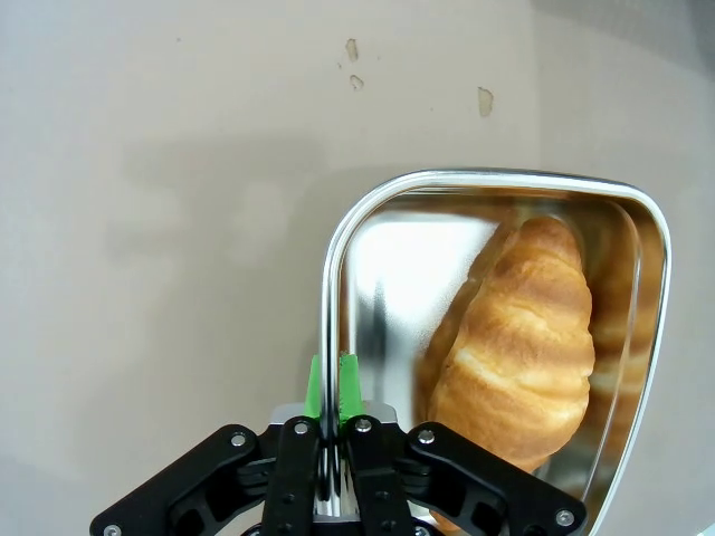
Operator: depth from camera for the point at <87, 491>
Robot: 6.6 inches.
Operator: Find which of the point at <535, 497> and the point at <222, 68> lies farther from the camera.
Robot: The point at <222, 68>.
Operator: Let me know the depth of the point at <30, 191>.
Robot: 5.5 inches.
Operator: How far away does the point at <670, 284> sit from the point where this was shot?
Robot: 7.3 inches.
